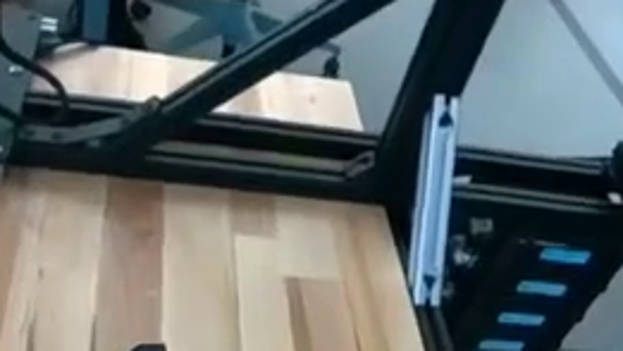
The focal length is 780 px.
### From this vantage point, how far off is the spot at (531, 151)?
about 73 centimetres

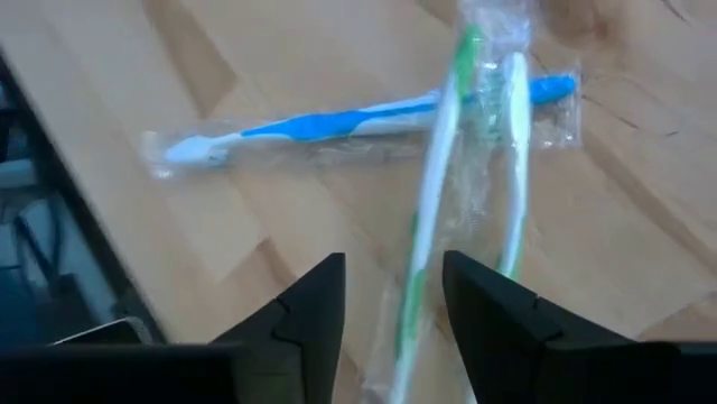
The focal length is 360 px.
### From this vantage point, how far off is the spot at (352, 25)?
about 16 centimetres

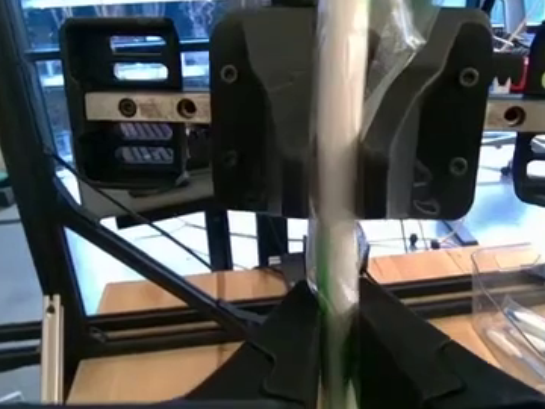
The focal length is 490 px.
### From this vantage point, how far off is the spot at (109, 88)?
about 17 centimetres

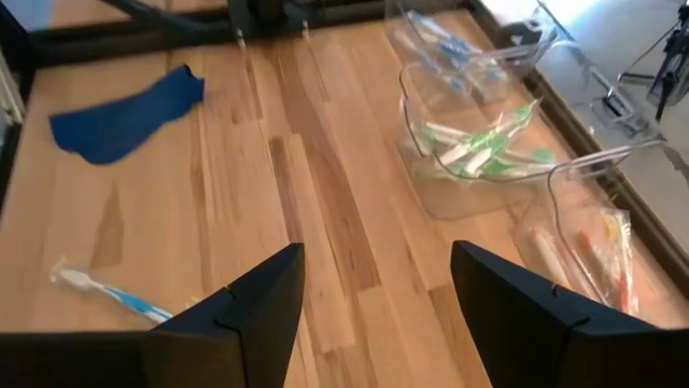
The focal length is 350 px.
### From this vantage point, how far off is the spot at (50, 216)?
about 40 centimetres

